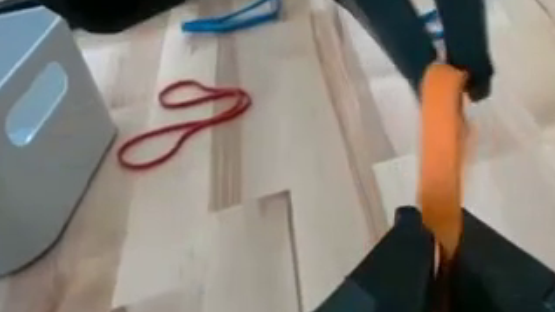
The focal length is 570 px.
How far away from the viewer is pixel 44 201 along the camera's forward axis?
0.31 m

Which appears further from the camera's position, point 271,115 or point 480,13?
point 271,115

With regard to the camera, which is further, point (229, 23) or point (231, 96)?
point (229, 23)

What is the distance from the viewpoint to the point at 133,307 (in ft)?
0.89

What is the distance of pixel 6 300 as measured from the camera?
0.30m

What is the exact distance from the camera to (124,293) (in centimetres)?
27.9

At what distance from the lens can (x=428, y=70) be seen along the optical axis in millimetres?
95

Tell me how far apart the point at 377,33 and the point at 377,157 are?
7.57 inches

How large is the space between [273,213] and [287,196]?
12 mm

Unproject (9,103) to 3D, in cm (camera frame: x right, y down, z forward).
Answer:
(-12.5, -2.6, 29.6)

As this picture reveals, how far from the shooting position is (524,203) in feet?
0.78

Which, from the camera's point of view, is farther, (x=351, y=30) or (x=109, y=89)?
(x=109, y=89)

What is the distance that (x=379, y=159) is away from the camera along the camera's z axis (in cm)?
28.8

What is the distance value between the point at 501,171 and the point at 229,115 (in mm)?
172

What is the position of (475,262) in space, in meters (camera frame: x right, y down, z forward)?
(0.028, 0.015, 0.078)

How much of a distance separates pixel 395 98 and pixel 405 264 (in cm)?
25.3

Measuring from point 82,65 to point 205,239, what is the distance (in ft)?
0.46

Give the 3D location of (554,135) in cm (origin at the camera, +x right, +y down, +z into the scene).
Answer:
(13.6, -1.0, 26.0)

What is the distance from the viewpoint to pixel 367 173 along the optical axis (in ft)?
0.93

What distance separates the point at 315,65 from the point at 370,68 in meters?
0.04

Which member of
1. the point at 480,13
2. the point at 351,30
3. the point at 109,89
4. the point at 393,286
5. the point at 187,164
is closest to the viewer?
the point at 393,286

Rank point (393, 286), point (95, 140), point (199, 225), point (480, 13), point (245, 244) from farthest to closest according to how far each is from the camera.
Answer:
point (95, 140)
point (199, 225)
point (245, 244)
point (480, 13)
point (393, 286)

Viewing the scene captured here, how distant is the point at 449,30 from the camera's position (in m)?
0.10
